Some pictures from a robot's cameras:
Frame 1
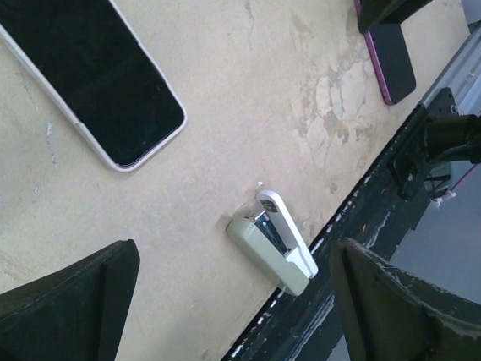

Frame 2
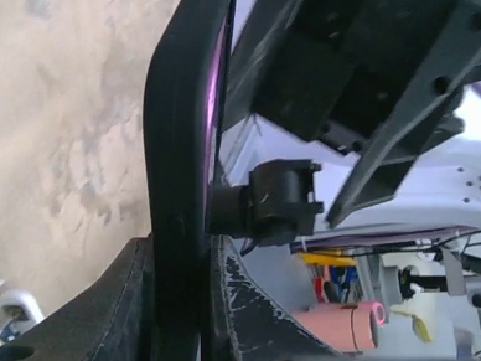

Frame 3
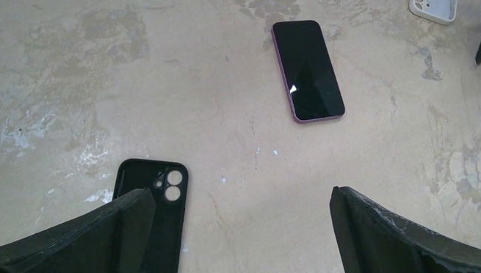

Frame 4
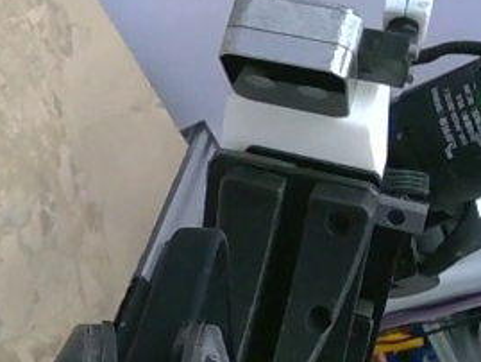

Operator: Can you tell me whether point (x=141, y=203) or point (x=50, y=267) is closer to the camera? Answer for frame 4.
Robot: point (x=50, y=267)
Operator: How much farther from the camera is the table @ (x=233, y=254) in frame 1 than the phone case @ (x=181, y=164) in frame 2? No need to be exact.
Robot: 224 mm
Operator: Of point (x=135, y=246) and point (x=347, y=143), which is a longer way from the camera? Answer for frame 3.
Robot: point (x=347, y=143)
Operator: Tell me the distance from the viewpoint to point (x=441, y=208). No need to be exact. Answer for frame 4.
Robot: about 343 mm
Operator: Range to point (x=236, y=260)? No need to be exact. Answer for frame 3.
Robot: about 344 mm
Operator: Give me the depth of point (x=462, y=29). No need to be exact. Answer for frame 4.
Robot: about 750 mm
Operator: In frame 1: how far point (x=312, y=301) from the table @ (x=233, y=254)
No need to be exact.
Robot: about 123 mm
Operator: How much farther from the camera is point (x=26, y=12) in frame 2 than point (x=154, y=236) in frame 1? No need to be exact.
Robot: 128 mm
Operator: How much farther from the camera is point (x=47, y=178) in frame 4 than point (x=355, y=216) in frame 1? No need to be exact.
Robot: 142 mm
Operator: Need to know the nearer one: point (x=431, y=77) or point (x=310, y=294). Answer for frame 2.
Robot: point (x=431, y=77)
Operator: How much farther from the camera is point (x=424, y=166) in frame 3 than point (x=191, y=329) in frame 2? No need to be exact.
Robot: 279 mm
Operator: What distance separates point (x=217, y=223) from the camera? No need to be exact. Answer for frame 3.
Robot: about 352 mm
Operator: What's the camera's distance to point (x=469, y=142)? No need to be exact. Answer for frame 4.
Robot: about 326 mm
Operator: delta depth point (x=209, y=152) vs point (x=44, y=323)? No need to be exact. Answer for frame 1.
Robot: about 230 mm
